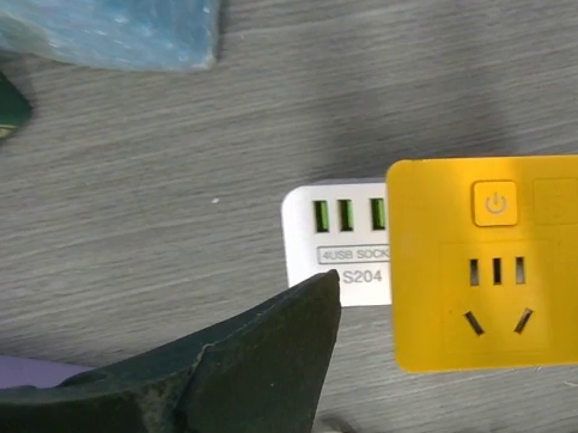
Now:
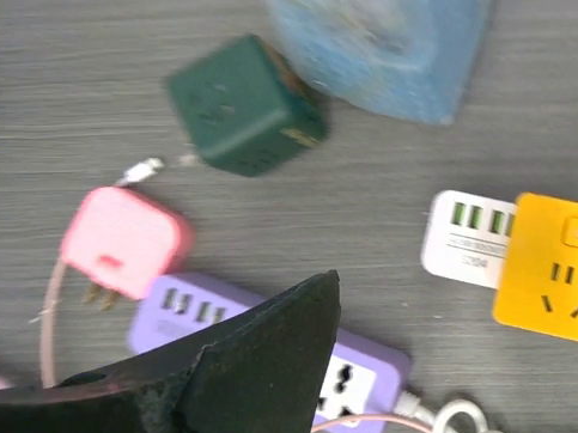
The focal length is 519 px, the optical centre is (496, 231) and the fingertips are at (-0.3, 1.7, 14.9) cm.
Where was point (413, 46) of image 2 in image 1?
out of view
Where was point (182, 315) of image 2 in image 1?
out of view
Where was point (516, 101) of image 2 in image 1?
[304, 13]
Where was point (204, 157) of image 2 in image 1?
out of view
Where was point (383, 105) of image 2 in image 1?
[84, 55]
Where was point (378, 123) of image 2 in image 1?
[108, 81]
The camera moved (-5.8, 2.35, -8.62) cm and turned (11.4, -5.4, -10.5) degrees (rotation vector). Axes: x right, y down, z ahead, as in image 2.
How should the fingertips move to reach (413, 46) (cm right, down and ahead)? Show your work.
Same point in image 1: out of view, so can't triangulate
Depth by eye ≈ 25.1 cm
Right of the camera = (x − centre x) × depth / focal length = (413 − 496) × 25.1 / 519 = -4.0 cm
Down from the camera = (y − centre y) × depth / focal length = (46 − 231) × 25.1 / 519 = -8.9 cm
Offset = (right, down, depth) − fingertips = (-4.0, -8.9, 25.1) − (-0.3, 1.7, 14.9) = (-3.7, -10.6, 10.2) cm
Between the fingers? no
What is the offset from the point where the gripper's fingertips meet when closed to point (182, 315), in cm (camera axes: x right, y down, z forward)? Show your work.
Same point in image 1: out of view, so can't triangulate
Depth by eye ≈ 29.7 cm
Right of the camera = (x − centre x) × depth / focal length = (182 − 496) × 29.7 / 519 = -18.0 cm
Down from the camera = (y − centre y) × depth / focal length = (315 − 231) × 29.7 / 519 = 4.8 cm
Offset = (right, down, depth) − fingertips = (-18.0, 4.8, 29.7) − (-0.3, 1.7, 14.9) = (-17.7, 3.1, 14.8) cm
Between the fingers? no
